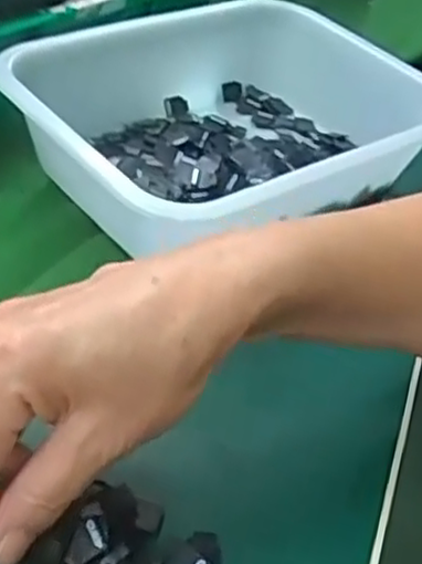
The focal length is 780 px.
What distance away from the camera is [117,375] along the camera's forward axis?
0.245m

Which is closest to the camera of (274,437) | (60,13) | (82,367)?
(82,367)

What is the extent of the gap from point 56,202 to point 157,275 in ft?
0.667

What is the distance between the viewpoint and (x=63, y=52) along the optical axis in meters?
0.458

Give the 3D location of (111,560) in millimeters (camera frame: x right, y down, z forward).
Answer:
(-36, 99, 275)

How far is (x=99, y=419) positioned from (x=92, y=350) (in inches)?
0.93

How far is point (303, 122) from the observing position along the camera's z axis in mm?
552

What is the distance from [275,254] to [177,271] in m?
0.037

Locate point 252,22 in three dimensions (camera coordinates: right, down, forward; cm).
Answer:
(2.8, -18.2, 55.1)

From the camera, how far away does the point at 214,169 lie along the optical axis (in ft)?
1.519

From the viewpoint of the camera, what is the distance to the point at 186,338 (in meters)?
0.254

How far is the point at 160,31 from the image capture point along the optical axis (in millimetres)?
509

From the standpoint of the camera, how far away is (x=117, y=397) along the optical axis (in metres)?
0.247

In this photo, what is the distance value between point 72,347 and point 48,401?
0.020 metres

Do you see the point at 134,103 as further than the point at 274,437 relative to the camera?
Yes

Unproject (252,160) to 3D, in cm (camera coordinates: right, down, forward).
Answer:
(2.5, -7.5, 48.8)

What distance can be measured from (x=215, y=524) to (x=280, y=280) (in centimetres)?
10.2

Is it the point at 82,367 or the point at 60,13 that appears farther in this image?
the point at 60,13

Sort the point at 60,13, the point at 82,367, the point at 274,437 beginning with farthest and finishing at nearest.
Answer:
the point at 60,13
the point at 274,437
the point at 82,367

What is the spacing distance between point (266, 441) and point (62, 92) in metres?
0.251

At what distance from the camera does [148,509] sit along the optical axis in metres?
0.301

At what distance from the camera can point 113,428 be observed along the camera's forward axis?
24.9 centimetres
